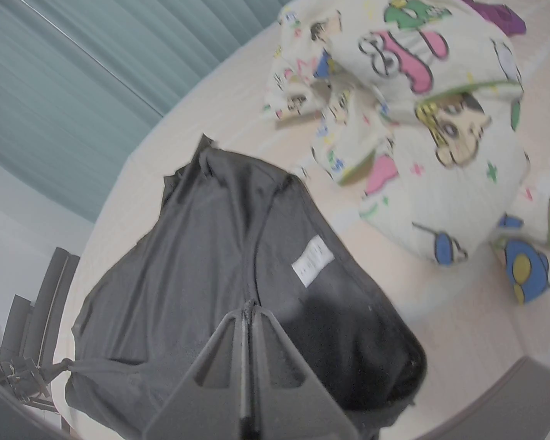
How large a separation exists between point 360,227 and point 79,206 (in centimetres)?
261.8

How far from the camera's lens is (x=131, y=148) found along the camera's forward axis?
1329 millimetres

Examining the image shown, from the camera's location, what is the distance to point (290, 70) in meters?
0.218

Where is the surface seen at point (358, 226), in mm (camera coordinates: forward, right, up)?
(143, 61, -5)

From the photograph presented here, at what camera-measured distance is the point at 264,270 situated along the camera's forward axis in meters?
0.165

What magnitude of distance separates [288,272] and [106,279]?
0.424 metres

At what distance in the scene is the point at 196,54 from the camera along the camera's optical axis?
3.221 feet

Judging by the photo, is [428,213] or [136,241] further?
[136,241]

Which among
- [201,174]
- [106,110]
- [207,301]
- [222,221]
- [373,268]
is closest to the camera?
[373,268]

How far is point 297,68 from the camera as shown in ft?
0.502

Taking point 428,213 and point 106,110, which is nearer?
point 428,213

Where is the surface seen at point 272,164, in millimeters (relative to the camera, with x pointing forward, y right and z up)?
(219, -2, 62)

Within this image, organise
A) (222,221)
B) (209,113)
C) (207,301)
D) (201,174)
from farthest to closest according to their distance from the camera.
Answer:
(209,113), (201,174), (222,221), (207,301)

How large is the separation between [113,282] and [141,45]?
1425 millimetres

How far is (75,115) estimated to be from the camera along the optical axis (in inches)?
36.89

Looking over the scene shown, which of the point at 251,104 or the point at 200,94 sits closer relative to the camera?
the point at 251,104

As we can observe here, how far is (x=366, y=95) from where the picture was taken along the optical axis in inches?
4.98

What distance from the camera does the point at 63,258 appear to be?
52.15 inches

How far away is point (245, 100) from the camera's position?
368mm

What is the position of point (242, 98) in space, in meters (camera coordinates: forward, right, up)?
(0.385, -0.064, 0.263)

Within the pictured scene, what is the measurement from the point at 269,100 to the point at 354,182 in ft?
0.592

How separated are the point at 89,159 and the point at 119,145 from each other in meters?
0.367

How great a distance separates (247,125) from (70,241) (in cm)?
249.8
